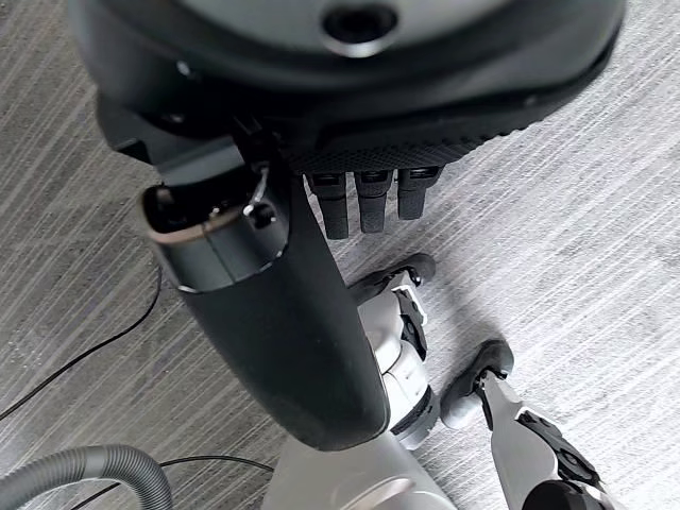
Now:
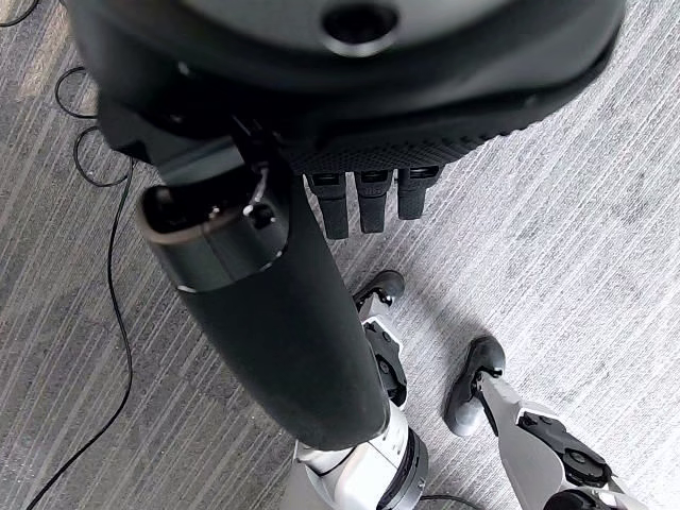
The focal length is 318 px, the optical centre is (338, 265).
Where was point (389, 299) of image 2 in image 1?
[418, 280]
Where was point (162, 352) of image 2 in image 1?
hidden
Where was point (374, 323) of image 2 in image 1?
[406, 291]
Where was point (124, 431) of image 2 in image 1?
[136, 343]
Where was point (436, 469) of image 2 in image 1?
[419, 451]
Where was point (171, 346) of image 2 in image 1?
hidden
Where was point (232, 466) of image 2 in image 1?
[228, 400]
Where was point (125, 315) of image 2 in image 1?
hidden
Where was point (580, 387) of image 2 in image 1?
[577, 411]
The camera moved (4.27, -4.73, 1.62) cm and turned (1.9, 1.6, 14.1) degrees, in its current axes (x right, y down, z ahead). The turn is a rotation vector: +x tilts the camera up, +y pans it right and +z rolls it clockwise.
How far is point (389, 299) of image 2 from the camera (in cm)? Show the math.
Same point in image 1: (418, 280)
Lens distortion: small
Corrected for the turn = (418, 280) rotated by (-1.9, -1.6, -14.1) degrees = (411, 272)
Parallax in y = 272 - 299 = -27 px
Pixels from centre = 272 - 265 = 7 px
Depth = (focal length * move down - pixels from centre * move ahead) / parallax = (318 * (-4.73) - 7 * 1.62) / (-27) = (-1504.14 - 11.34) / (-27) = -1515.48 / (-27) = 56.1 cm
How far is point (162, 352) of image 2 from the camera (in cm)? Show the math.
Same point in image 1: hidden, so can't triangulate
Depth by eye ~ 62.6 cm
